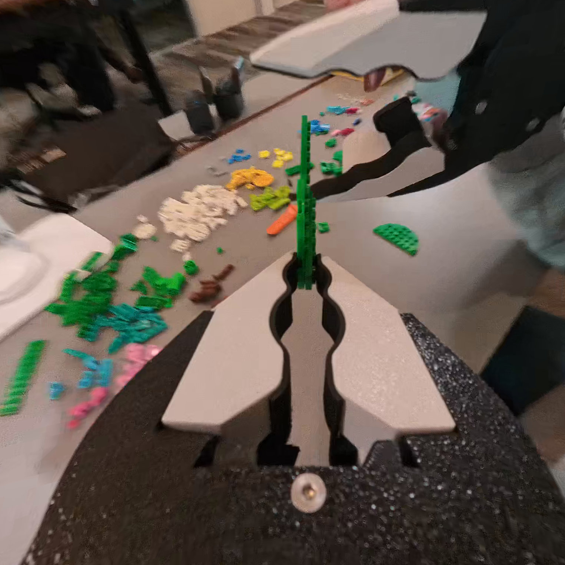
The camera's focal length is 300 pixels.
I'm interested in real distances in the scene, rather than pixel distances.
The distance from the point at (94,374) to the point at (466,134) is 37.9 centimeters.
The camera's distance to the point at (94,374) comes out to 32.0 centimeters.
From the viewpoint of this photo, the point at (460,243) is 35.6 centimeters away.
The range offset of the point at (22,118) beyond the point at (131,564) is 262.8 centimeters.
